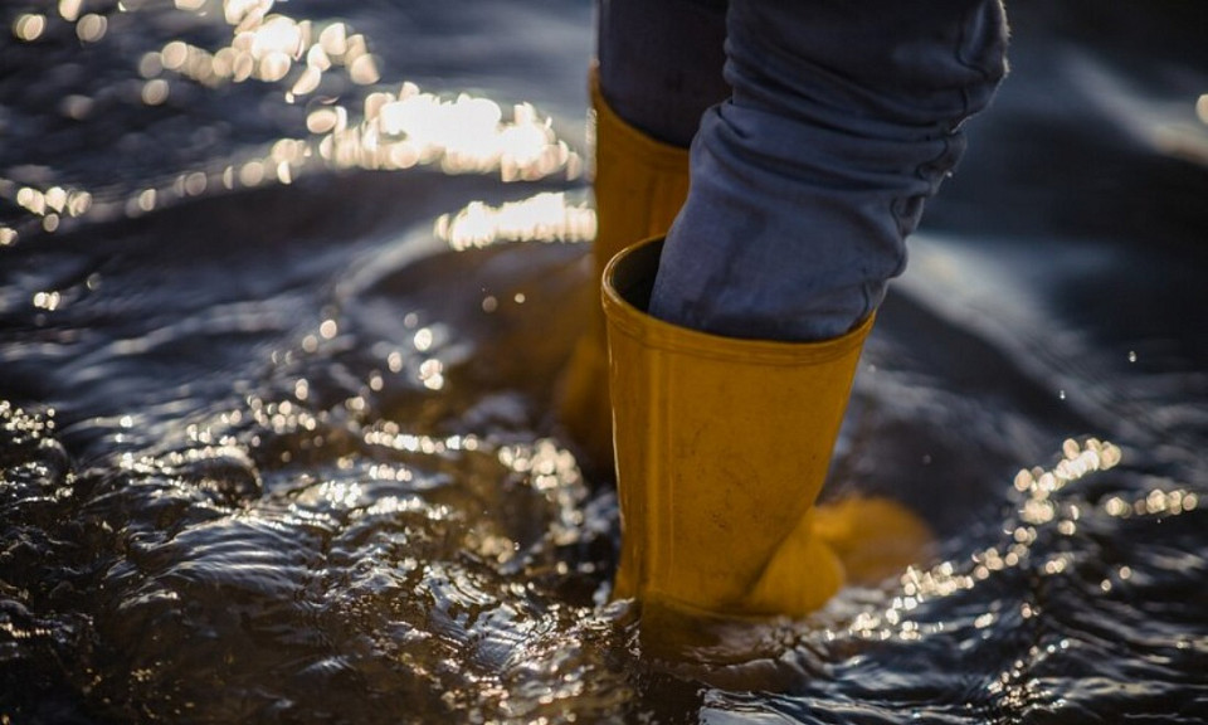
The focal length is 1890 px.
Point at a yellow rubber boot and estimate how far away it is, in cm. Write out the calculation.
Position in the image: (623, 223)
Endpoints: (589, 457), (642, 132)
Span in pixels = √((642 - 589)² + (457 - 132)²) = 329 px
Physical span ≈ 19.0 cm
Distance from the camera = focal length × physical span / span in pixels = 1890 × 19.0 / 329 = 109.1 cm
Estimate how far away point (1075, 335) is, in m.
1.328
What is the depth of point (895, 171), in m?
0.885
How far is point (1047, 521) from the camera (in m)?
1.145
